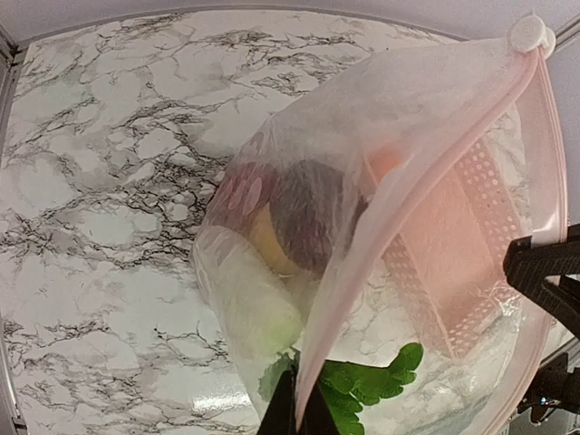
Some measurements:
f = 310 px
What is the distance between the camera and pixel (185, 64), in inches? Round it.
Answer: 15 in.
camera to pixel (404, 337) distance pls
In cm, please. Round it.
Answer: 39 cm.
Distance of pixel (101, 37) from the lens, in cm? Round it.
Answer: 36 cm.
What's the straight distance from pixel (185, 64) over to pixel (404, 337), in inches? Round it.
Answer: 20 in.
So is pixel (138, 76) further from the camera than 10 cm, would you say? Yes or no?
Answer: Yes.
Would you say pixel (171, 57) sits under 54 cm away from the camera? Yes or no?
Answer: Yes.
